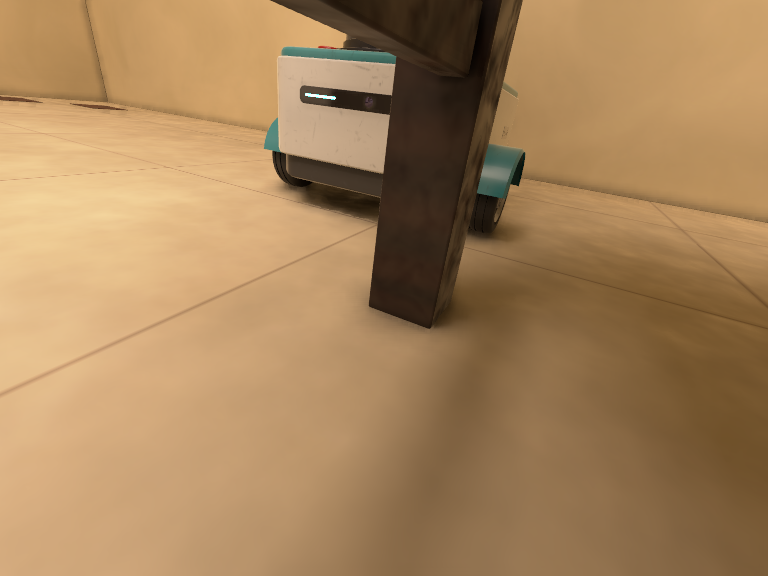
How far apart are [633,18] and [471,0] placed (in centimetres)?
118.4

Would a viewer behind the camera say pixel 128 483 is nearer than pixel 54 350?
Yes

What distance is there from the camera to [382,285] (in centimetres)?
28.9

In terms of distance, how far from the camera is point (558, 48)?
1050mm

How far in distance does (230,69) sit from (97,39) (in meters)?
1.053

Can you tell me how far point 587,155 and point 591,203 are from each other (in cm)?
29.7

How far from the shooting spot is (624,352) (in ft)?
0.948

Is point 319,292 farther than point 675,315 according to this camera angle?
No

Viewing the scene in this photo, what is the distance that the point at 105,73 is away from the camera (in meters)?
2.037

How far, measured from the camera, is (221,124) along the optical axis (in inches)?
67.14

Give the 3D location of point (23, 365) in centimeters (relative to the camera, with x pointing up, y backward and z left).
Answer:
(-4.6, -20.1, 21.2)

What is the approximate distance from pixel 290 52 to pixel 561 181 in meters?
1.023

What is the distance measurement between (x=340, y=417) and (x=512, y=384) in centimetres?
12.2

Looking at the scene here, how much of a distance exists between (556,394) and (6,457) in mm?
298

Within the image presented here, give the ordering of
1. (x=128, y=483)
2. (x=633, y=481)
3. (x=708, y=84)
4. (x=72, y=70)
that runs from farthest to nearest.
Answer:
(x=72, y=70) > (x=708, y=84) > (x=633, y=481) > (x=128, y=483)

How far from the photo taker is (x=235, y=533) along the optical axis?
137mm

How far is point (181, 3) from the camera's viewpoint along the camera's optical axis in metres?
1.614

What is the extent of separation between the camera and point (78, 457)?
15.7 centimetres

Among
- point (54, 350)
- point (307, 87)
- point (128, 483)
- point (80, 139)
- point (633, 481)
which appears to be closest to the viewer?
point (128, 483)

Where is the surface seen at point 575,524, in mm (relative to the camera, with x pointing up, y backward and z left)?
(-108, -156, -88)

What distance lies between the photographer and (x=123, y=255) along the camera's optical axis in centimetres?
33.9

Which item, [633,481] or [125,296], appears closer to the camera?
[633,481]

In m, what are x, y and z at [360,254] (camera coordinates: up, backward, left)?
(0.041, -0.413, 0.028)
